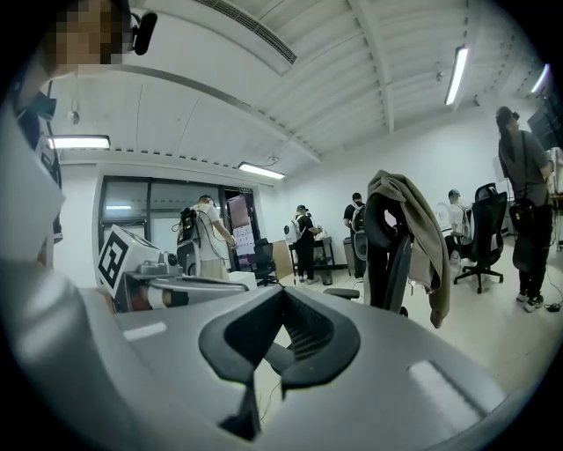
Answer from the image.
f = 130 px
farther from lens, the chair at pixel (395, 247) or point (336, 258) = point (336, 258)
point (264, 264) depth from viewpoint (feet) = 9.8
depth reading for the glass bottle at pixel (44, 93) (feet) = Not in this picture.
